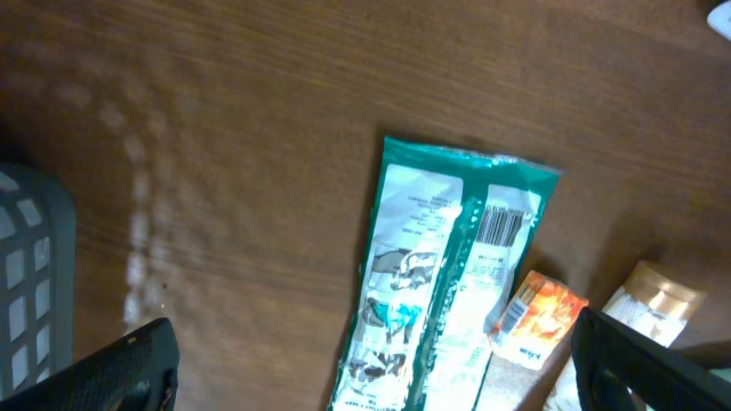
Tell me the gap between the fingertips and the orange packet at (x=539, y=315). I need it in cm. 25.1 cm.
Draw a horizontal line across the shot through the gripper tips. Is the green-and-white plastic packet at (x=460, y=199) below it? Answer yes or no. No.
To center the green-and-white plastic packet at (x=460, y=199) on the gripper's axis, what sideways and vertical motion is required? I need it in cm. Right: 7.1 cm, down: 4.6 cm.
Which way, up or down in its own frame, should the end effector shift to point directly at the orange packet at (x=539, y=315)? Down.
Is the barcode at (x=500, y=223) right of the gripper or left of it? Right.
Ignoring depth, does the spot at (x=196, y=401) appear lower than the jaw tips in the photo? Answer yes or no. Yes.
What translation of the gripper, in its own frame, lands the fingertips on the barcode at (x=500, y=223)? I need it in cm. Right: 10.5 cm, down: 6.7 cm, forward: 18.5 cm.
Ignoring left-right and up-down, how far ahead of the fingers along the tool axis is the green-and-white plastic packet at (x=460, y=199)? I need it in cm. 18.5 cm.
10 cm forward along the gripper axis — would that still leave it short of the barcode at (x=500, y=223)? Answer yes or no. Yes.
